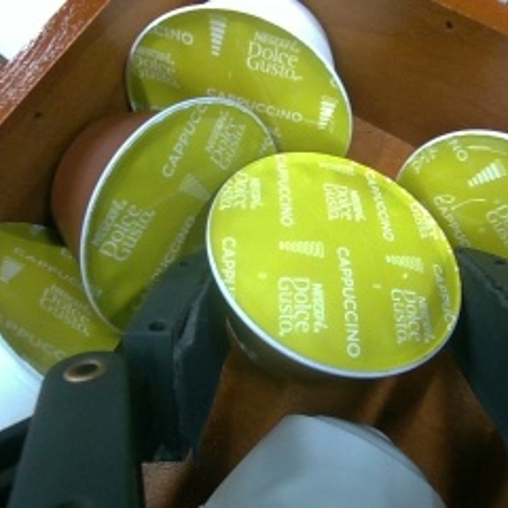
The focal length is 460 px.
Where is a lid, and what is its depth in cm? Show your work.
Position in the image: (333, 261)
Opposite edges: (215, 206), (453, 325)
Size in pixels = sqrt((453 - 215)^2 + (325 - 206)^2) = 266 px
Physical size: about 4.7 cm
Distance from the camera = focal length * physical size / size in pixels = 460 * 4.7 / 266 = 8.1 cm
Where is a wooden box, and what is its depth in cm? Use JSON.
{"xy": [454, 64], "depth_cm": 10.5}
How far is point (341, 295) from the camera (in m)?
0.076
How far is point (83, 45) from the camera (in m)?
0.089
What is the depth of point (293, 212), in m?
0.082
